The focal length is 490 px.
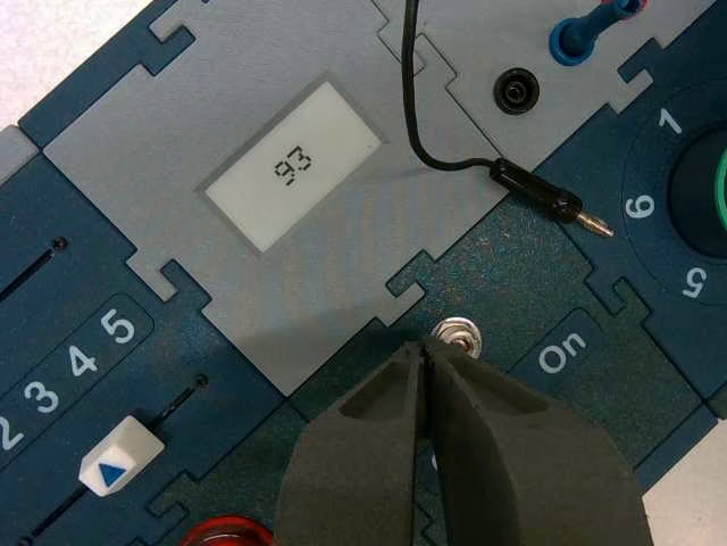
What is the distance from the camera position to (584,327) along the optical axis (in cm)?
15.5

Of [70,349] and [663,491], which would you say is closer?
[70,349]

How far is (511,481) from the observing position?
2.68 inches

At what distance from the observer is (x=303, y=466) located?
7.2 centimetres

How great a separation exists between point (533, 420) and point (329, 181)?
0.092 meters

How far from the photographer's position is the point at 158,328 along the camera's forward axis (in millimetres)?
147

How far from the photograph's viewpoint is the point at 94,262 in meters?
0.144

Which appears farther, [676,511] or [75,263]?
[676,511]

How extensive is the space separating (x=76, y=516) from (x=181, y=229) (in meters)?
0.091

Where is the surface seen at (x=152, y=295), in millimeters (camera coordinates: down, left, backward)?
(6, 61, -146)

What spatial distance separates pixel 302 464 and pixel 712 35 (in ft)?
0.580

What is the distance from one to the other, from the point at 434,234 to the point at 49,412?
0.124 meters

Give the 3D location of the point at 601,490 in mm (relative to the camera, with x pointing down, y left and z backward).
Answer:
(31, -34, -67)

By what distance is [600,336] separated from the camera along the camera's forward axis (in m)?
0.156

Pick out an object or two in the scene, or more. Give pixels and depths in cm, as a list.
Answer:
- small display [294,172]: 14.7 cm
- loose black plug [546,203]: 14.4 cm

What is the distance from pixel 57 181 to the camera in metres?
0.142

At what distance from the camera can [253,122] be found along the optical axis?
144mm
